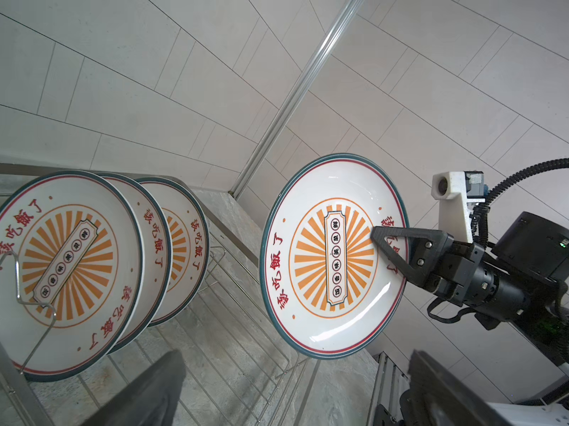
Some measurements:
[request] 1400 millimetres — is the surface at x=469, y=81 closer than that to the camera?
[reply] yes
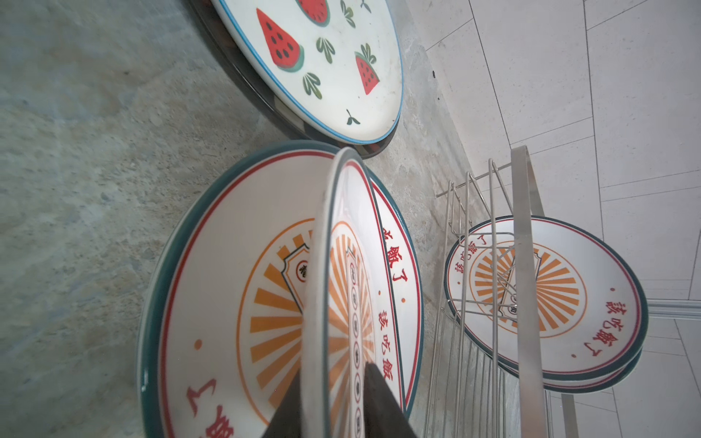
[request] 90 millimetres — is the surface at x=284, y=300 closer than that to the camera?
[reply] no
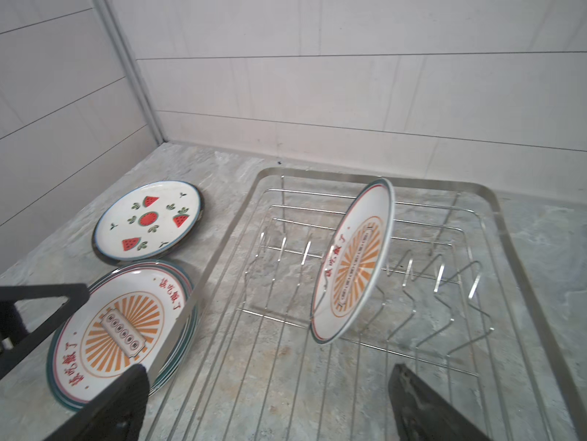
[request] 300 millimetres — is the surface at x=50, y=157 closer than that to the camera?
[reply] no
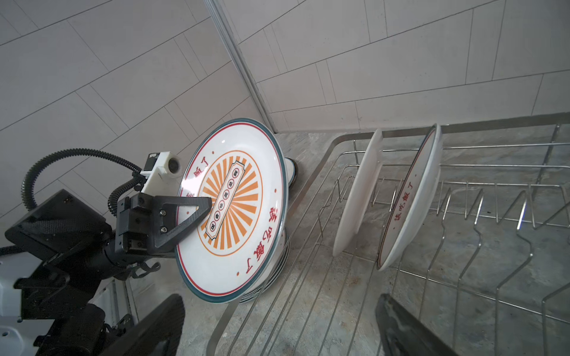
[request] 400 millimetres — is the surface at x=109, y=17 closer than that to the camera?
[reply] no
